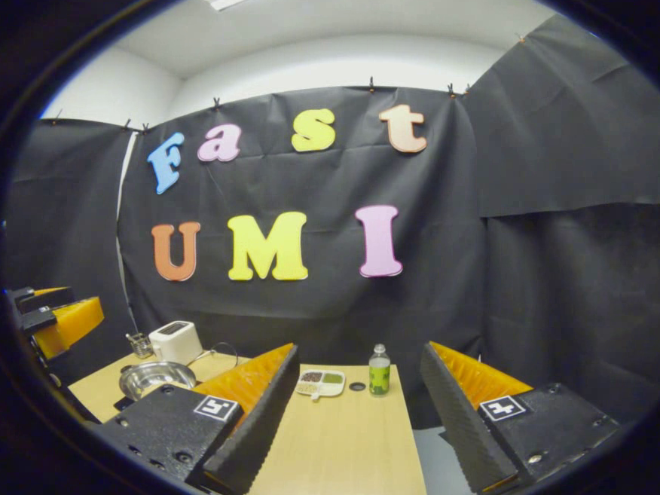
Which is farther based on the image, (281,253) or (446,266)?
(281,253)

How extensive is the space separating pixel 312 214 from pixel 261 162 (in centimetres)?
39.1

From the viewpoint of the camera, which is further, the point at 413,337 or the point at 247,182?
the point at 247,182

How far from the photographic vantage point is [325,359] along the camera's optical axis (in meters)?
0.970

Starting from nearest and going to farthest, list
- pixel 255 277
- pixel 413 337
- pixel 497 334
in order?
pixel 497 334 < pixel 413 337 < pixel 255 277

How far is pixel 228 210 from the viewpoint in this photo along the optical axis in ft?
3.463

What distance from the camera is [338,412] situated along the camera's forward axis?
54.2 centimetres

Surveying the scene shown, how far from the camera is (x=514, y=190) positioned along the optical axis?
25.30 inches

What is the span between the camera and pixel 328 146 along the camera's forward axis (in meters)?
1.013

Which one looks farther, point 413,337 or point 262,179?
point 262,179

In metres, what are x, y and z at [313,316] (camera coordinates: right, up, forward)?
(-0.075, -0.323, 0.976)

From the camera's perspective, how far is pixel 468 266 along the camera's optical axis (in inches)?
34.39

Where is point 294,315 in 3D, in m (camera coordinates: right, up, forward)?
(-0.154, -0.324, 0.987)

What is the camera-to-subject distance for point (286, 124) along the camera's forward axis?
1040 mm

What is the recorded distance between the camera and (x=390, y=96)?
0.959 m

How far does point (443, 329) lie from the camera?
88.8 cm

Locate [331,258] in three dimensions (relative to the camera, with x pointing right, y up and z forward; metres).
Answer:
(0.004, -0.049, 0.986)

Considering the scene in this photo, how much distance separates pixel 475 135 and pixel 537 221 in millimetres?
552

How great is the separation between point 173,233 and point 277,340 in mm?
787

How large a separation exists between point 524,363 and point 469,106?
1.261 metres

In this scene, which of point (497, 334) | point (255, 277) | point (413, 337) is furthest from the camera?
point (255, 277)

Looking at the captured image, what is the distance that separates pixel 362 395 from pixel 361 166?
3.214 feet

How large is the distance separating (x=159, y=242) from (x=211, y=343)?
2.092 feet
